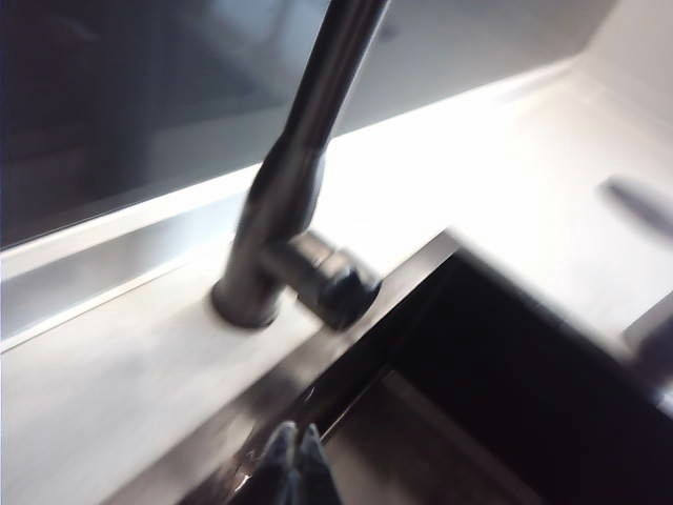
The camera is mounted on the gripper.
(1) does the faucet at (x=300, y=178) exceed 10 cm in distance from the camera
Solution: yes
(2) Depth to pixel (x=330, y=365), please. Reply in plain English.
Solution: Its depth is about 32.2 cm.
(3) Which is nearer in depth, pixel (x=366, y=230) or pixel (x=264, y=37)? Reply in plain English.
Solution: It's pixel (x=264, y=37).
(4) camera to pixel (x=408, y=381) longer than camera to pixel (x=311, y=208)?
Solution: yes
